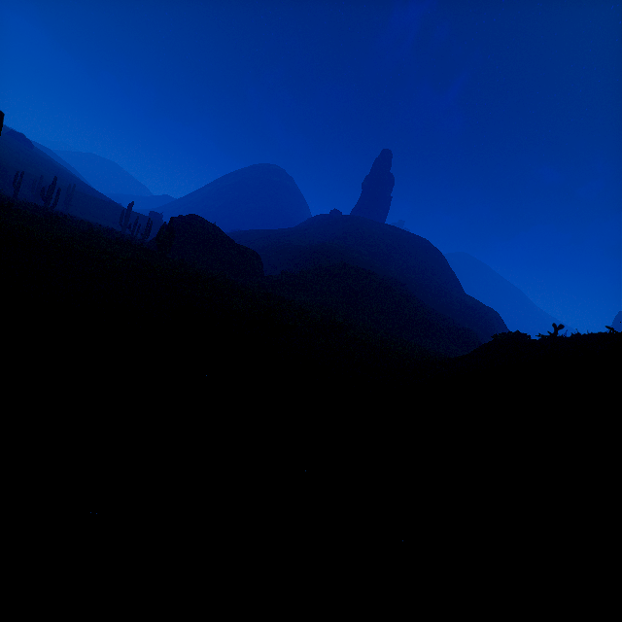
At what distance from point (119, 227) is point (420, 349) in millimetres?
63406

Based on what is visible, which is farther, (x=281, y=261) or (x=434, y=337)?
(x=281, y=261)

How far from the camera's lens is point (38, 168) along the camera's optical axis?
62938 mm

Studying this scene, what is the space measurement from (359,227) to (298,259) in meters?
31.3

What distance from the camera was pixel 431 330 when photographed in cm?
3594

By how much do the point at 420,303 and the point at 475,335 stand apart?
27.2 ft

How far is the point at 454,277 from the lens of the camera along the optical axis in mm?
73438

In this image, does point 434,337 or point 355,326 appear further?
point 434,337

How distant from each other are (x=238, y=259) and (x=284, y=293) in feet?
21.3

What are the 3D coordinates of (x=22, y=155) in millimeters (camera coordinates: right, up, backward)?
(-59300, 31900, -64000)

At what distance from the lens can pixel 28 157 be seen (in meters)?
65.2

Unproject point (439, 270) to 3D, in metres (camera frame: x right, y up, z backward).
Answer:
(29.04, 9.09, -70.12)

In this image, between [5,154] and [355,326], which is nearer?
[355,326]

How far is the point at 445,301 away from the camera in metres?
58.9

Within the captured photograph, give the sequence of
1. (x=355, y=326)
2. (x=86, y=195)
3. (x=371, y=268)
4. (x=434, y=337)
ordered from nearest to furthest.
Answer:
(x=355, y=326) → (x=434, y=337) → (x=371, y=268) → (x=86, y=195)

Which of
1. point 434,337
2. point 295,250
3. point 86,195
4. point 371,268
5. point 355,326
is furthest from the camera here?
point 86,195

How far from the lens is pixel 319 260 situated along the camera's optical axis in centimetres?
4494

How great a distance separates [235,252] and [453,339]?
2769 centimetres

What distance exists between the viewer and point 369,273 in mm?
42094

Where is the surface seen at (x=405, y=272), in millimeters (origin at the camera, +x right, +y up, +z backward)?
(18700, 7576, -61375)

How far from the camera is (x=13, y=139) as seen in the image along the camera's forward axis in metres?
71.7

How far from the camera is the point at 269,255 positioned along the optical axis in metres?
56.7

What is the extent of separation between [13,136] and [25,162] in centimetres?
2503
